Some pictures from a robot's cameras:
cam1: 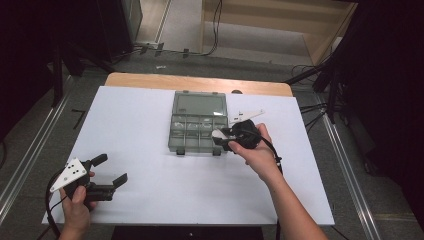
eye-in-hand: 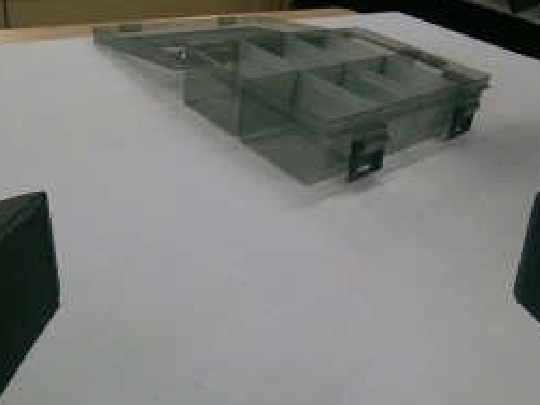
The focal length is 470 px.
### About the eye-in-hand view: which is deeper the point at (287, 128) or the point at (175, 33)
Given the point at (287, 128) and the point at (175, 33), the farther one from the lens is the point at (175, 33).

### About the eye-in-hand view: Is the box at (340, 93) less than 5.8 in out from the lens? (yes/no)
no

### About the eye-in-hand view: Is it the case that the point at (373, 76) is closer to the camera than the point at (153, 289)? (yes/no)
no

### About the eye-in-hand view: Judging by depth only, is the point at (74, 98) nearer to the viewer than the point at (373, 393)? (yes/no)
no

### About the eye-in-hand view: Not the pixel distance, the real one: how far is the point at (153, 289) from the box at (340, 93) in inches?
Between the point at (153, 289) and the box at (340, 93), the distance is 6.8 in.

